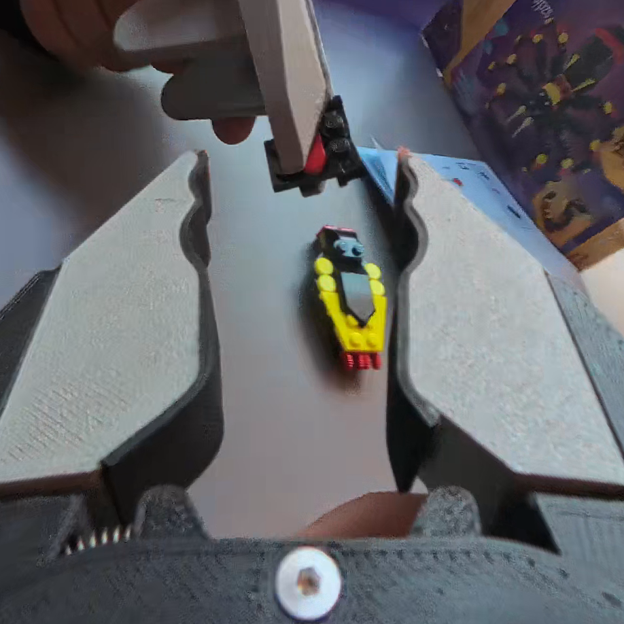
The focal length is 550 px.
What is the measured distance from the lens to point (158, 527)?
0.062 metres

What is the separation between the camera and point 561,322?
0.281 ft

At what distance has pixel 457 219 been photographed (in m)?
0.105

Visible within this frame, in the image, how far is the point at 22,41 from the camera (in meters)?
0.222

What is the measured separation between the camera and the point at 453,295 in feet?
0.295

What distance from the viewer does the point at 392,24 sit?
0.366m

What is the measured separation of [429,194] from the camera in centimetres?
11.2
